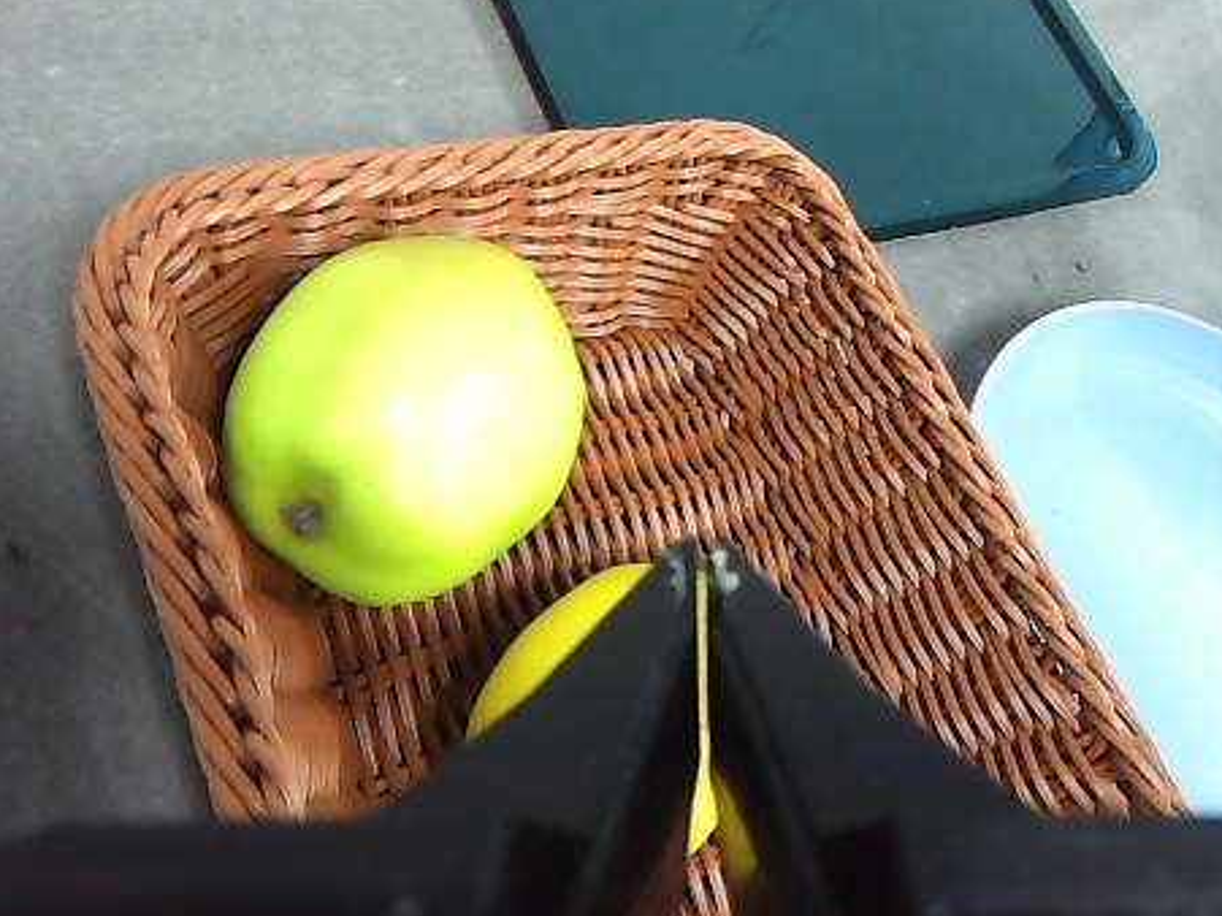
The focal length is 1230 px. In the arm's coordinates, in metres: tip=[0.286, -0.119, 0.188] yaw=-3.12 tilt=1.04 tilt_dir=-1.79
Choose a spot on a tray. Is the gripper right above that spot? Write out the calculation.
Tray: at (806, 36)
Where the gripper would land: (389, 911)
Gap right in the picture ~ 0.109 m
Gap up in the picture ~ 0.314 m
Picture right, in the arm's axes = (cos(yaw), sin(yaw)) = (cos(-3.12), sin(-3.12)) = (-1.000, -0.022)
Picture up, in the arm's axes = (-sin(yaw), cos(yaw)) = (0.022, -1.000)
Move = gap right * picture right + gap up * picture up = 0.109 * (-1.000, -0.022) + 0.314 * (0.022, -1.000) = (-0.102, -0.316) m
Target = tip + move = (0.286, -0.119) + (-0.102, -0.316) = (0.184, -0.435) m
Length of the move = sqrt((-0.102)**2 + (-0.316)**2) = 0.332 m
Lined up (within 0.02 m)? 0.332 >= 0.02, so no
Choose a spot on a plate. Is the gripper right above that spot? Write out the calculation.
Plate: at (1171, 578)
Where the gripper would land: (389, 911)
Gap right in the picture ~ 0.244 m
Gap up in the picture ~ 0.121 m
Picture right, in the arm's axes = (cos(yaw), sin(yaw)) = (cos(-3.12), sin(-3.12)) = (-1.000, -0.022)
Picture up, in the arm's axes = (-sin(yaw), cos(yaw)) = (0.022, -1.000)
Move = gap right * picture right + gap up * picture up = 0.244 * (-1.000, -0.022) + 0.121 * (0.022, -1.000) = (-0.241, -0.126) m
Target = tip + move = (0.286, -0.119) + (-0.241, -0.126) = (0.045, -0.245) m
Length of the move = sqrt((-0.241)**2 + (-0.126)**2) = 0.272 m
Lined up (within 0.02 m)? 0.272 >= 0.02, so no
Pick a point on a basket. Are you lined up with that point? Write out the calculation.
Basket: at (765, 199)
Where the gripper would land: (389, 911)
Gap right in the picture ~ 0.067 m
Gap up in the picture ~ 0.178 m
Picture right, in the arm's axes = (cos(yaw), sin(yaw)) = (cos(-3.12), sin(-3.12)) = (-1.000, -0.022)
Picture up, in the arm's axes = (-sin(yaw), cos(yaw)) = (0.022, -1.000)
Move = gap right * picture right + gap up * picture up = 0.067 * (-1.000, -0.022) + 0.178 * (0.022, -1.000) = (-0.063, -0.179) m
Target = tip + move = (0.286, -0.119) + (-0.063, -0.179) = (0.223, -0.298) m
Length of the move = sqrt((-0.063)**2 + (-0.179)**2) = 0.190 m
Lined up (within 0.02 m)? 0.190 >= 0.02, so no
